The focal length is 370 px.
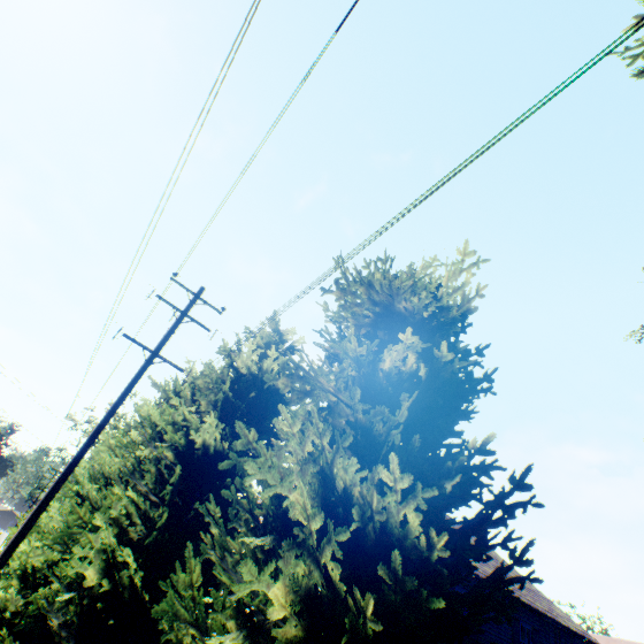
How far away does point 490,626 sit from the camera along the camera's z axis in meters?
16.3

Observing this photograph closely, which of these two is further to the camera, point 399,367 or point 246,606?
point 399,367

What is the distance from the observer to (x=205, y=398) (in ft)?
30.5

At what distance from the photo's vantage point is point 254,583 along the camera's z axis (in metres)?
2.38

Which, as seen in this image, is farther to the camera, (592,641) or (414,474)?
(592,641)

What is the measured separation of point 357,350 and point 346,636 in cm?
242

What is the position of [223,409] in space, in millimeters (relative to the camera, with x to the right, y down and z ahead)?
(-2351, 2190, 8765)

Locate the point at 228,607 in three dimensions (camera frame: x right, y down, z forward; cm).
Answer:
(-75, 233, 289)

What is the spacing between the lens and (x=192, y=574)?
2.92 m

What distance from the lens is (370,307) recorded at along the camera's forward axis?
484cm

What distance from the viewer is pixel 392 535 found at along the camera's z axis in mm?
2794

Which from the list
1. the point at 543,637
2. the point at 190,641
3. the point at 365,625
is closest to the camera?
the point at 365,625

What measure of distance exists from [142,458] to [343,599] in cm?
1111

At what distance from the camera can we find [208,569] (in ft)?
23.2

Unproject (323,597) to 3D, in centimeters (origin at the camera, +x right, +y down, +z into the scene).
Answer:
(1, 198, 254)

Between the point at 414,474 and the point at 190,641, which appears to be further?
the point at 414,474

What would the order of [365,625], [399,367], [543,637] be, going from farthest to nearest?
[543,637], [399,367], [365,625]

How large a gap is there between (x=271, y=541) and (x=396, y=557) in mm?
1108

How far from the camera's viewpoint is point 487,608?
291 centimetres

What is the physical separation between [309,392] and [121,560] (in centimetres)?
506

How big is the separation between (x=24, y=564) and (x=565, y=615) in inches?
1078

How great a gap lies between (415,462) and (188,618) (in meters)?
2.14

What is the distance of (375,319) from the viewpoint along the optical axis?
15.9ft
